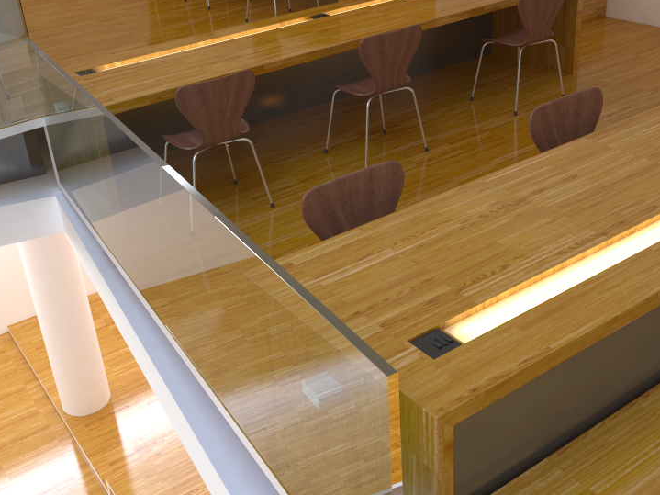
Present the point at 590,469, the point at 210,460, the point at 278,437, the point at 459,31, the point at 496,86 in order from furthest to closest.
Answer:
the point at 459,31 > the point at 496,86 > the point at 210,460 > the point at 278,437 > the point at 590,469

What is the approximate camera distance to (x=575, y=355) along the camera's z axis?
75.7 inches

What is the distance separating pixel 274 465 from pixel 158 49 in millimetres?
2640

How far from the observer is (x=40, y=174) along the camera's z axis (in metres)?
4.50

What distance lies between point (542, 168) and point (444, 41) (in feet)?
10.0

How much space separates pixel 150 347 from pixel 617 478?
78.1 inches

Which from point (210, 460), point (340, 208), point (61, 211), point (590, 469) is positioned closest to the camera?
point (590, 469)

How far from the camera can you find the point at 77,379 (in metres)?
6.97

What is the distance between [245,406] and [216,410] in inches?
24.8

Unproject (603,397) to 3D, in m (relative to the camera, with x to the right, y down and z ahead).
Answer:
(0.69, 0.37, 2.08)

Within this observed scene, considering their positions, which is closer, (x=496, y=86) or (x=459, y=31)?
(x=496, y=86)

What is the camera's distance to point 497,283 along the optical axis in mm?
2090

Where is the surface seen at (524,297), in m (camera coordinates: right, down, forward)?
(0.49, 0.12, 2.07)

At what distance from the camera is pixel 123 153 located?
112 inches

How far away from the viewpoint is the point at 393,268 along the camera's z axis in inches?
86.0

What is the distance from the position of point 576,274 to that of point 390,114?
2.88 m

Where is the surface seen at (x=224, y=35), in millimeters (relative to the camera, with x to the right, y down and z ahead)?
(-580, -1165, 4414)

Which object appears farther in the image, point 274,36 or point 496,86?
point 496,86

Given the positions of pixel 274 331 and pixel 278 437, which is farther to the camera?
pixel 278 437

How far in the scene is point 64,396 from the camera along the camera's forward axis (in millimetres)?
7084

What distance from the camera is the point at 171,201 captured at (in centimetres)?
249

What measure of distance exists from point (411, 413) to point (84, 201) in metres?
2.52

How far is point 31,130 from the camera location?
438 cm
